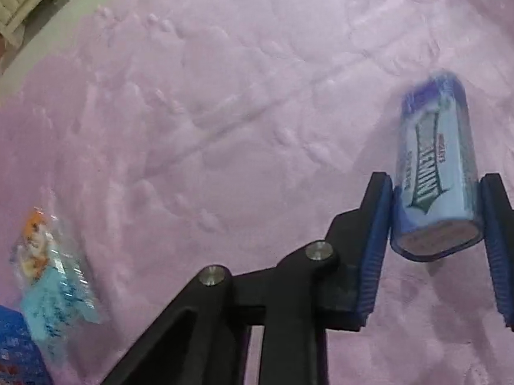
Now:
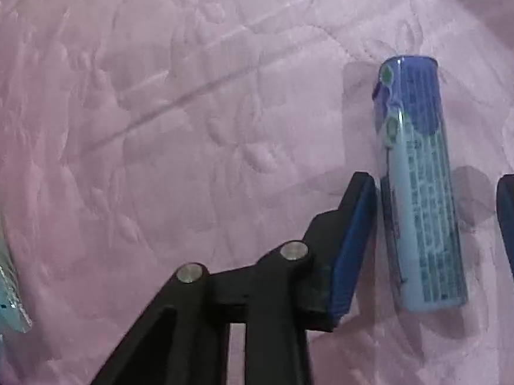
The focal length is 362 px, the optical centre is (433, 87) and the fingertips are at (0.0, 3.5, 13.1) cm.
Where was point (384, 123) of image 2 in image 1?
[412, 121]
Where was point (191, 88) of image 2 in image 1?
[258, 107]
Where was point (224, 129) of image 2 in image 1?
[291, 135]
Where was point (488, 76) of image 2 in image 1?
[496, 76]
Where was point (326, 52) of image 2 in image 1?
[365, 70]
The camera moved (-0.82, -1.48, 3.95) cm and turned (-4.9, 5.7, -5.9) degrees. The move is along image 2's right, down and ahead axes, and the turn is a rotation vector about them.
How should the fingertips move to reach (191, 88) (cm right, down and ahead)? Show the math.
Match in image 1: (258, 107)
Lens distortion: large, but it mostly cancels out here
Without the rotation = (258, 107) rotated by (4.9, -5.7, 5.9) degrees = (211, 55)
Parallax in y = 55 - 88 = -33 px
Pixels from centre = 55 - 87 = -32 px
Depth = (focal length * move down - pixels from centre * move ahead) / parallax = (362 * (-1.48) - (-32) * 3.95) / (-33) = (-535.76 - (-126.4)) / (-33) = -409.36 / (-33) = 12.4 cm
Right of the camera ≈ -9.9 cm
Down from the camera ≈ 0.1 cm
Offset = (right, down, depth) - fingertips = (-9.9, 0.1, 12.4) - (0.0, 3.5, 13.1) = (-9.9, -3.4, -0.7) cm
Between the fingers? no
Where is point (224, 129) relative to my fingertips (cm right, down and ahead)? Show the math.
Match in image 1: (291, 135)
Lens distortion: large, but it mostly cancels out here
Without the rotation = (291, 135) rotated by (4.9, -5.7, 5.9) degrees = (246, 88)
Parallax in y = 88 - 129 = -41 px
Pixels from centre = 88 - 87 = 1 px
Depth = (focal length * move down - pixels from centre * move ahead) / parallax = (362 * (-1.48) - 1 * 3.95) / (-41) = (-535.76 - 3.95) / (-41) = -539.71 / (-41) = 13.2 cm
Right of the camera ≈ -8.7 cm
Down from the camera ≈ 1.8 cm
Offset = (right, down, depth) - fingertips = (-8.7, 1.8, 13.2) - (0.0, 3.5, 13.1) = (-8.7, -1.7, 0.1) cm
Between the fingers? no
